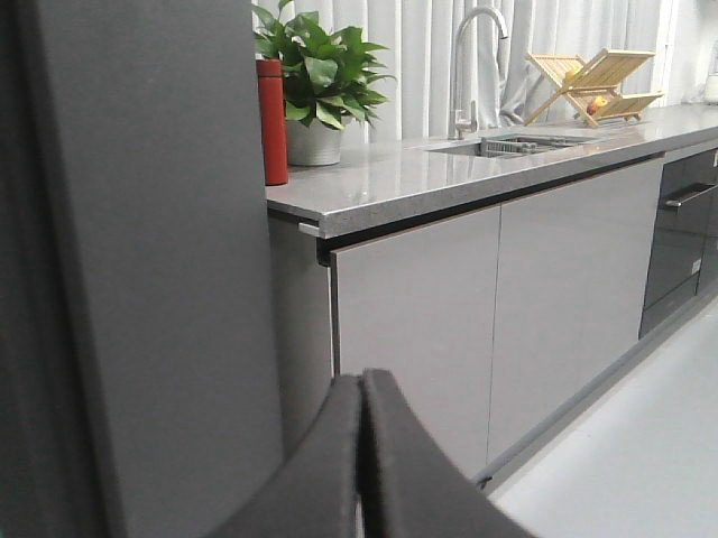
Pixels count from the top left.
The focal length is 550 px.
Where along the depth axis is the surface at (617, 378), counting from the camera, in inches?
85.3 in

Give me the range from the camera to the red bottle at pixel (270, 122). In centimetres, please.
100.6 cm

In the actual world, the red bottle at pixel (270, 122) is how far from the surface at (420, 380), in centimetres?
58.8 cm

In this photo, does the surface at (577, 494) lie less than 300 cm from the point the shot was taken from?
yes

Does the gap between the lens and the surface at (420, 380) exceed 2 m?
no

